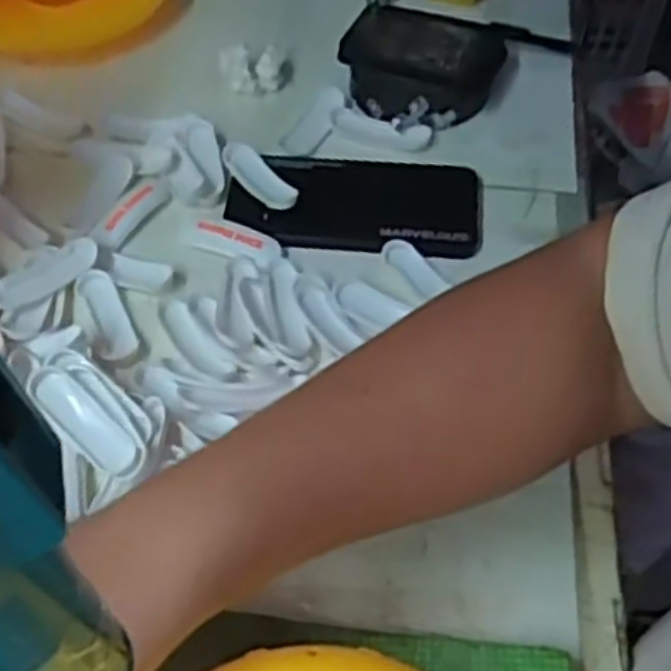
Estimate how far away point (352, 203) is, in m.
0.566
